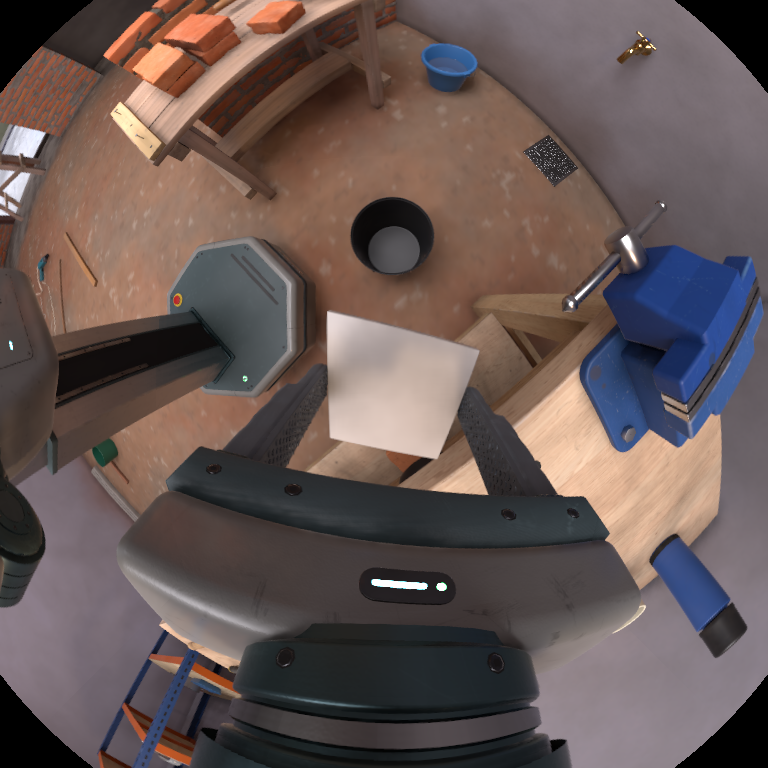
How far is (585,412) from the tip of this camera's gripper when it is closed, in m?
0.191

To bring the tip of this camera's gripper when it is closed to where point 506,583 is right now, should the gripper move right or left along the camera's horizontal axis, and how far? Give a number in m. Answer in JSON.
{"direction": "right", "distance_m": 0.018}

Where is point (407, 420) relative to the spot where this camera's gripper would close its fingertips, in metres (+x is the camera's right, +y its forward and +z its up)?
(0.009, 0.000, -0.021)

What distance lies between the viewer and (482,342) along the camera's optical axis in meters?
0.845

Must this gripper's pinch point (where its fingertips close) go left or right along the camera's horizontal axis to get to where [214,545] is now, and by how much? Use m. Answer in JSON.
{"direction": "left", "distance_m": 0.043}

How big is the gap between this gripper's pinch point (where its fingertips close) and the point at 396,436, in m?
0.034

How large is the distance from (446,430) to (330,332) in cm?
10.9

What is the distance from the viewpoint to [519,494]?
98 millimetres

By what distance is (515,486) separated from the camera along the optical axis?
104mm

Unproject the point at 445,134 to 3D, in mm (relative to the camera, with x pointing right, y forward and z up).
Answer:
(248, 846, 1005)

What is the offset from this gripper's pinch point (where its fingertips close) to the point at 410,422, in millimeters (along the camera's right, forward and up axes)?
(11, 0, -23)

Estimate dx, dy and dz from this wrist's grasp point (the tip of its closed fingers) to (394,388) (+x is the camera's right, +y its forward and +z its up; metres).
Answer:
(-0.001, -0.009, 0.002)

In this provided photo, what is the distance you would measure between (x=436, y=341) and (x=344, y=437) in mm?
98

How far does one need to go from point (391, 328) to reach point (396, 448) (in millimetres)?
91

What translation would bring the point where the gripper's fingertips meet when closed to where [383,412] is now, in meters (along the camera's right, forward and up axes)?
(-0.008, -0.002, -0.015)

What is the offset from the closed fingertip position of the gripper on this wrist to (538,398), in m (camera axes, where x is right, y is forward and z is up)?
(0.135, 0.034, -0.008)

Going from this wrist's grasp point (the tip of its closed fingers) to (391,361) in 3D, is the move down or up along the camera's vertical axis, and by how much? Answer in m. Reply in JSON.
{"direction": "up", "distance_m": 0.020}

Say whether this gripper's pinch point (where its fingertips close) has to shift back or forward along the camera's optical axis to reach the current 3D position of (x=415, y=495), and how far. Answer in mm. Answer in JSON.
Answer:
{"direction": "back", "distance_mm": 134}

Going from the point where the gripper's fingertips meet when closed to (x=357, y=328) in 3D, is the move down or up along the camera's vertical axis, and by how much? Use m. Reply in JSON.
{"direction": "up", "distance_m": 0.041}

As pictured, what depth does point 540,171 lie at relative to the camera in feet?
2.817
